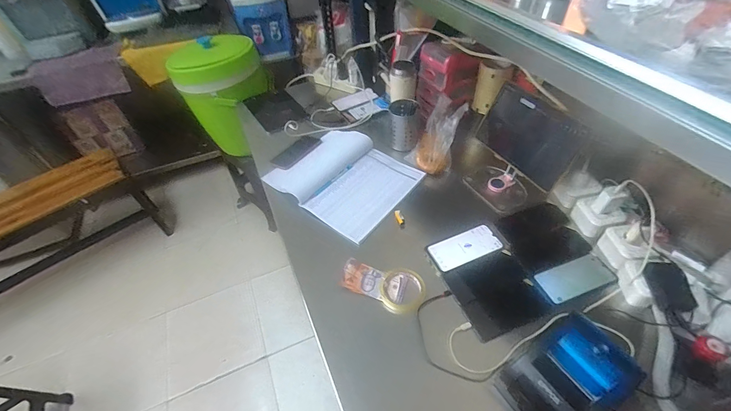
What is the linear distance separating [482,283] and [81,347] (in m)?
1.626

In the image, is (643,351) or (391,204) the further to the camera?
(391,204)

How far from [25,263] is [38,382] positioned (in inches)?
21.26

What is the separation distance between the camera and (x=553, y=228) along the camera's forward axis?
0.795 meters

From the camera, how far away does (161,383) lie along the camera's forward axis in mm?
1317

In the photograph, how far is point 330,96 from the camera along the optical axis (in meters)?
1.243

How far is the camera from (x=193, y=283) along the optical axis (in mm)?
1759

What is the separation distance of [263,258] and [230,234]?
0.774ft

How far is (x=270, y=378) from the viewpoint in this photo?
129.5 cm

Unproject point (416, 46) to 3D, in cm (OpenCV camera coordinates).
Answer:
(15.7, -48.9, 101.3)

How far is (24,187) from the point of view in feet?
4.281

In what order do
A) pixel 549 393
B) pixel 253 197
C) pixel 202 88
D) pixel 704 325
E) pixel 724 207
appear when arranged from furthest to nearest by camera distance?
1. pixel 253 197
2. pixel 202 88
3. pixel 724 207
4. pixel 704 325
5. pixel 549 393

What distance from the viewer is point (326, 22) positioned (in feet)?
5.032

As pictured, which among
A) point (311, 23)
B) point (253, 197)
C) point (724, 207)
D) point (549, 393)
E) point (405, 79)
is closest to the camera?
point (549, 393)

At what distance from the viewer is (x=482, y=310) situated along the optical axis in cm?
66.9

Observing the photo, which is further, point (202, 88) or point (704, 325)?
point (202, 88)

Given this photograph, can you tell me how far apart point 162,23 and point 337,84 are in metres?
1.145

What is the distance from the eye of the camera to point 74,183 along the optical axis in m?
1.399

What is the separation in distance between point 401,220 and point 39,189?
1461 mm

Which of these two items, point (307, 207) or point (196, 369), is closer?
point (307, 207)

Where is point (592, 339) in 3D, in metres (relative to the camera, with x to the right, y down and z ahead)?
(0.354, 0.210, 0.516)

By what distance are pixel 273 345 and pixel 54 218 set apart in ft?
3.355

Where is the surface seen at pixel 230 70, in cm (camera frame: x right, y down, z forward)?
(-49.9, -49.9, 121.9)
